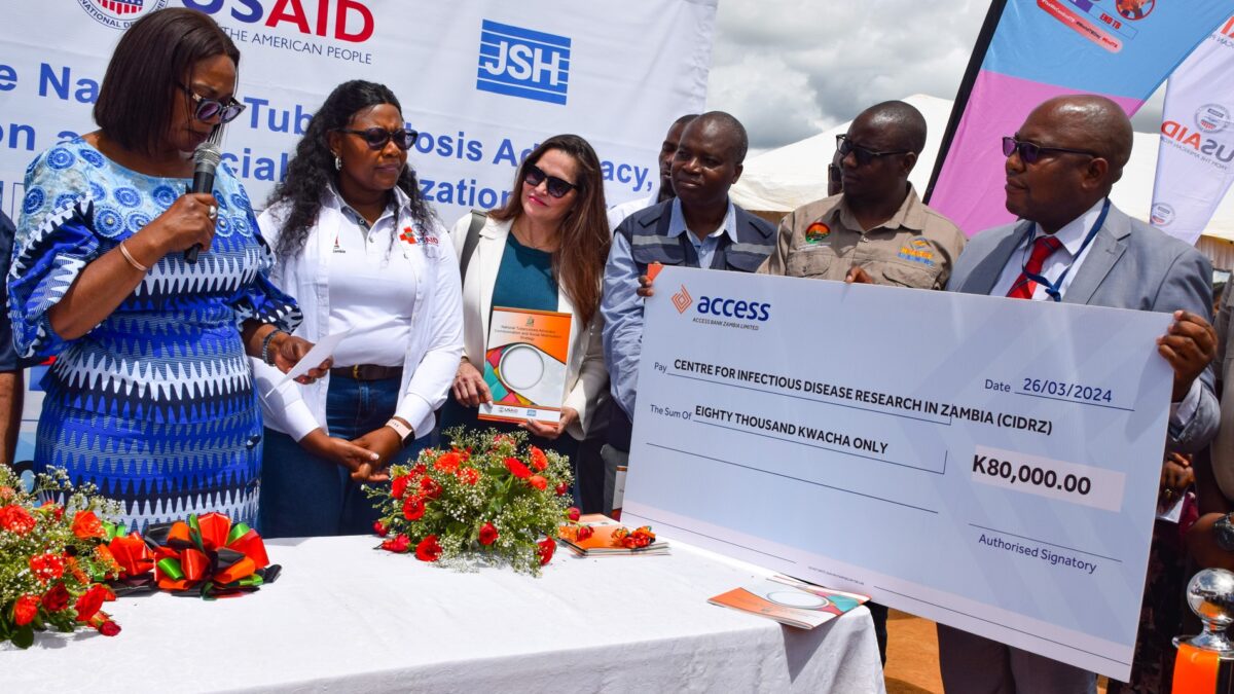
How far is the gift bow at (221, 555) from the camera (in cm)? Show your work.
Opposite edges: (153, 568), (281, 568)
Actual size ≈ 27.5 cm
Apparent size = 281 − 153 = 128 px
Focal length ≈ 970 px
Distance from the camera = focal length × actual size / apparent size = 970 × 27.5 / 128 = 208.4 cm
